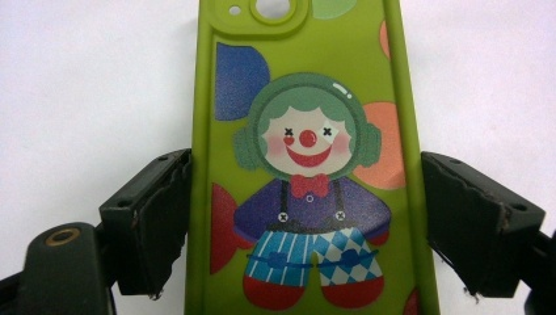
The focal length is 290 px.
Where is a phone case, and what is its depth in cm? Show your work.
Pixel: (307, 246)
Edge pixels: (193, 157), (418, 157)
Span in the image = 418 - 193 = 225 px
Actual span ≈ 6.7 cm
Depth = focal length * actual span / span in the image = 290 * 6.7 / 225 = 8.6 cm
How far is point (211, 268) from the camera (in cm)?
7.8
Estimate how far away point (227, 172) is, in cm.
8.4
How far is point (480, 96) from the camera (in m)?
0.127
